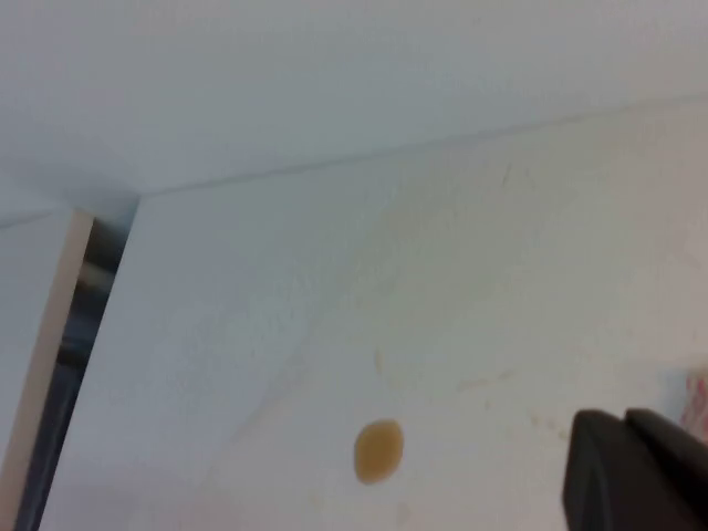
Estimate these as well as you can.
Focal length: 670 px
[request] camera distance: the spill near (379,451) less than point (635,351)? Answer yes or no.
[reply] No
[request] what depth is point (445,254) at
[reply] Maybe 51.8 centimeters.
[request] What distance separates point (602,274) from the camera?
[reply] It's 44.8 centimeters away.
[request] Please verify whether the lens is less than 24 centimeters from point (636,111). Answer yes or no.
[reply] No
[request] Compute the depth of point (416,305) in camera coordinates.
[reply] Close to 51.4 centimeters.
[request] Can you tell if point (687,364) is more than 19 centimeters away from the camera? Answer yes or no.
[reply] Yes
